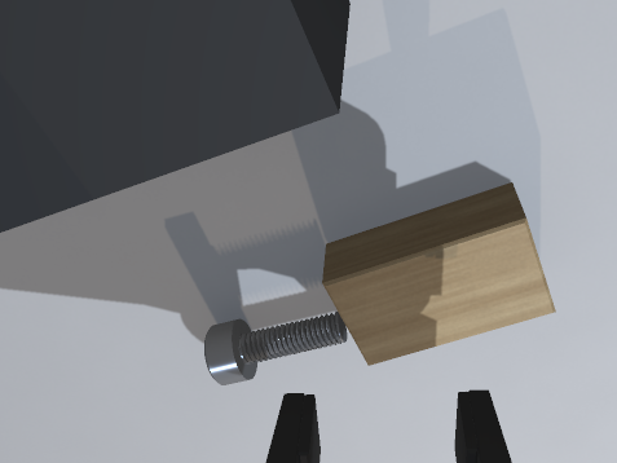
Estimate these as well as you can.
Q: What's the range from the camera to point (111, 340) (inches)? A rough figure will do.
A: 7
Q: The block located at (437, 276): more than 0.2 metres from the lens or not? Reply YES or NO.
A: NO
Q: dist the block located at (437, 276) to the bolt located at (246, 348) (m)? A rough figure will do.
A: 0.05
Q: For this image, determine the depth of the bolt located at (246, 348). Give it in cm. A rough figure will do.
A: 16
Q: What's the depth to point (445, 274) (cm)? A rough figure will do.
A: 13
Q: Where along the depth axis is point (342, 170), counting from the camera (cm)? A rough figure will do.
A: 14
